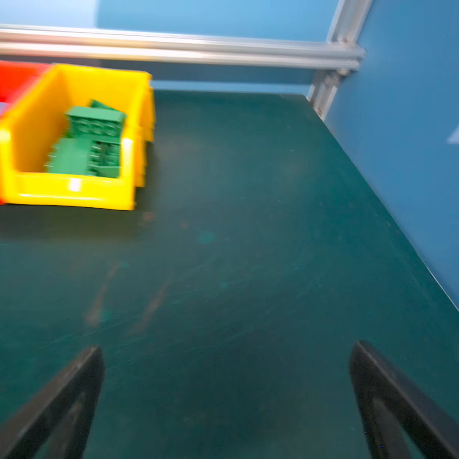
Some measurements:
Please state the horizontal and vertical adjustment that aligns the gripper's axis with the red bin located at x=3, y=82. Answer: 267 millimetres to the left and 81 millimetres up
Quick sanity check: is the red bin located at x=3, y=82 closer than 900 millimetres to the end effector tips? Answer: Yes
